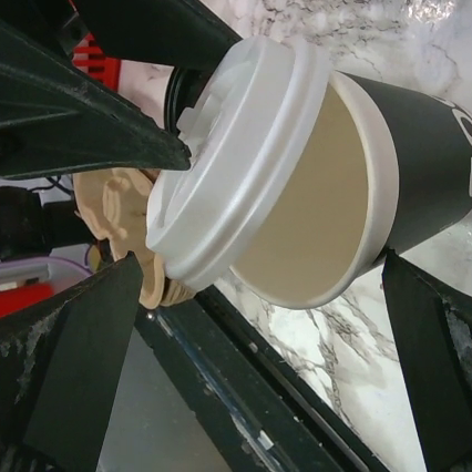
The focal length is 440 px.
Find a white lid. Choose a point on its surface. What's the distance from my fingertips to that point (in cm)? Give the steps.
Where the fingertips would meet: at (261, 266), depth ≈ 14.9 cm
White lid: at (247, 129), depth ≈ 11.8 cm
Ahead = object depth - fingertip depth = 11.8 - 14.9 = -3.1 cm
Right of the fingertips ≈ -0.2 cm
Down from the fingertips ≈ -4.1 cm
Distance = sqrt(ahead^2 + right^2 + down^2) = sqrt((-3.1)^2 + (-0.2)^2 + (-4.1)^2) = 5.1 cm
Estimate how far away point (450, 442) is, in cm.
9.2
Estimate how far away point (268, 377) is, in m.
0.35
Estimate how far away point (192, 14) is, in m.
0.15
